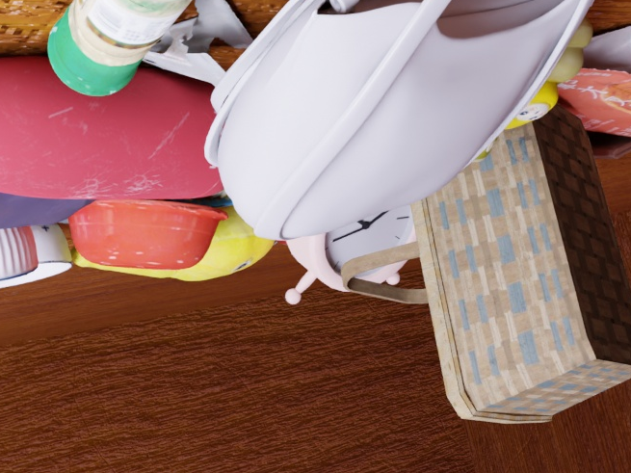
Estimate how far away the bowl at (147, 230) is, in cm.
67.3
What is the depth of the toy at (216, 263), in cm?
81.7
